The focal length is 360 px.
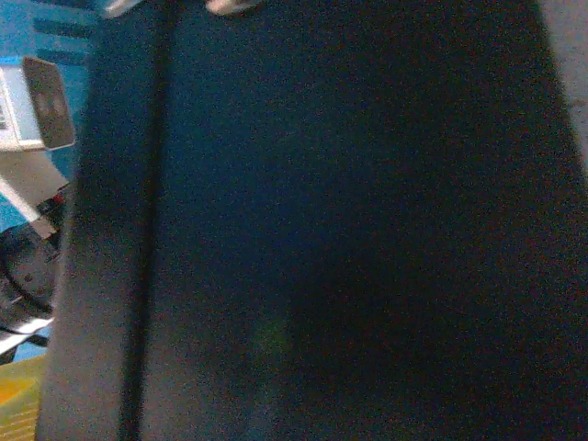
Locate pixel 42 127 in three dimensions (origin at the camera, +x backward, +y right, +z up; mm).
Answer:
(-169, -120, 46)

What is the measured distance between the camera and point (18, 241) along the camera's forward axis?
18.3 cm

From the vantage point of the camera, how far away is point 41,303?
0.182 metres

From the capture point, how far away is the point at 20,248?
0.600 feet

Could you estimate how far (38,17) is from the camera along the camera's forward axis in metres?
0.545

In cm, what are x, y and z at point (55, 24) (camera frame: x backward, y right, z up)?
(-55.4, -37.3, 31.1)

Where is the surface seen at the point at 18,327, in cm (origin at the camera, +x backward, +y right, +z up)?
(-18.5, -14.4, -5.4)

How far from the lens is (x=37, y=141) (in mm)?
166

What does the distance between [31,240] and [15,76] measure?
0.078 metres

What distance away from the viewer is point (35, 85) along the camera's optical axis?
167 mm

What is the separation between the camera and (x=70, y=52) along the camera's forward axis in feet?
1.864

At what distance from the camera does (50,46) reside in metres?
0.557

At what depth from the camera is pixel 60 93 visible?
186 mm
